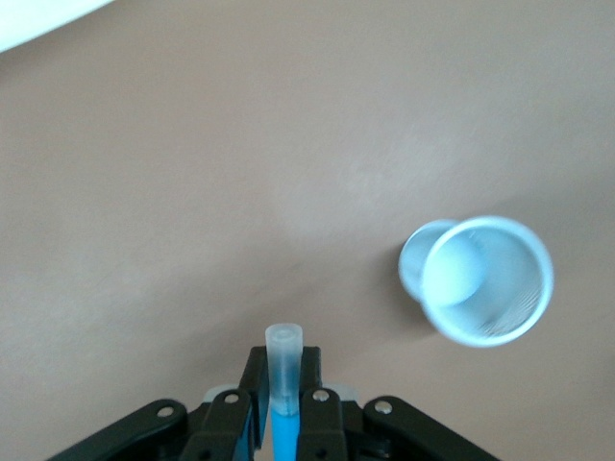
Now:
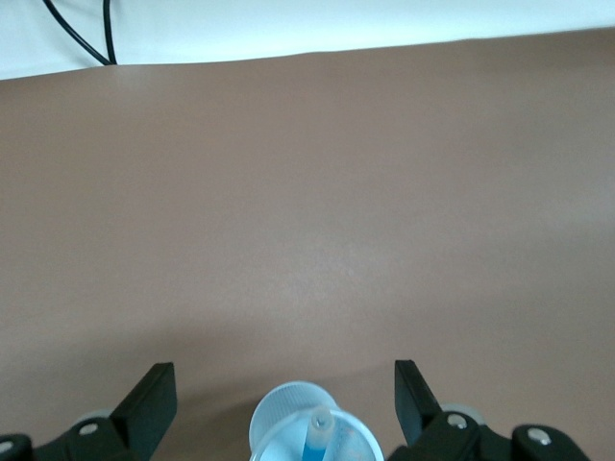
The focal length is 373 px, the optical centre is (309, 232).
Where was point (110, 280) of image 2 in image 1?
[252, 159]
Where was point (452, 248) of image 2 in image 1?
[586, 58]
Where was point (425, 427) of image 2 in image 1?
on the gripper
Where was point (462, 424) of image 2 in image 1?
on the gripper
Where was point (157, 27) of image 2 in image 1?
out of view
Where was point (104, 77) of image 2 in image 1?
out of view
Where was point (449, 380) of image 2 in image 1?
[592, 197]
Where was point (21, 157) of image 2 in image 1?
[148, 66]
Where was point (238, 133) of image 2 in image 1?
out of view
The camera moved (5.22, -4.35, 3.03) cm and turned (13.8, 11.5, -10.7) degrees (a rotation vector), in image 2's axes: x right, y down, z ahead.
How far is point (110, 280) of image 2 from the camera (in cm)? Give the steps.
In image 1: (252, 159)
Lens distortion: small
With the camera's turn undone = (252, 159) rotated by (-13.8, -11.5, 10.7) degrees = (181, 232)
Shift in x = 181 - 110 = 71 px
Pixels from centre = 181 - 309 = -128 px
Depth = (focal length * move right - pixels from centre * move ahead) / shift = (373 * 5.22 - (-128) * 3.03) / 71 = (1947.06 - (-387.84)) / 71 = 2334.9 / 71 = 32.9 cm
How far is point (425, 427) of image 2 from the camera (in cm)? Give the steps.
In image 1: it moves with the camera, so can't triangulate
Depth ~ 10.6 cm
